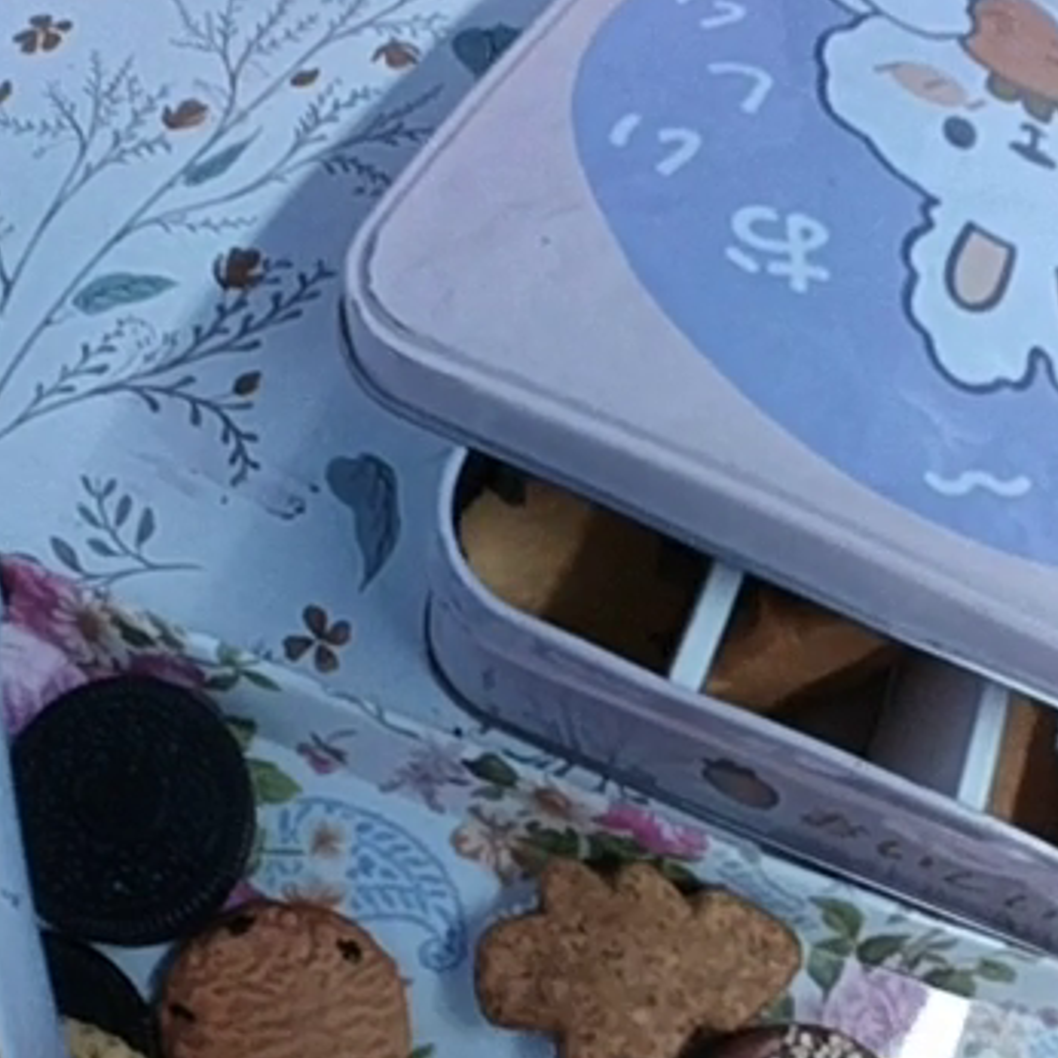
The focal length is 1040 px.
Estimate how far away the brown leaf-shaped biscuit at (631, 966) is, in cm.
17.7
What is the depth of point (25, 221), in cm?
18.9
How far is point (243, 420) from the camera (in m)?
0.19
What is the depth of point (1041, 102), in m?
0.18
